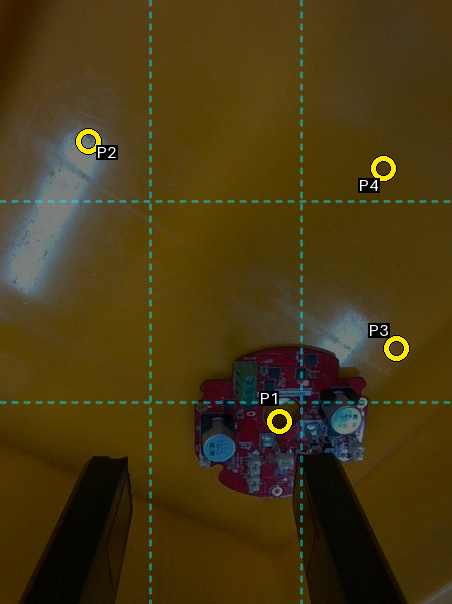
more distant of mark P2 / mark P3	Mark P3
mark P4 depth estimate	0.151 m
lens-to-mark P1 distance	0.195 m
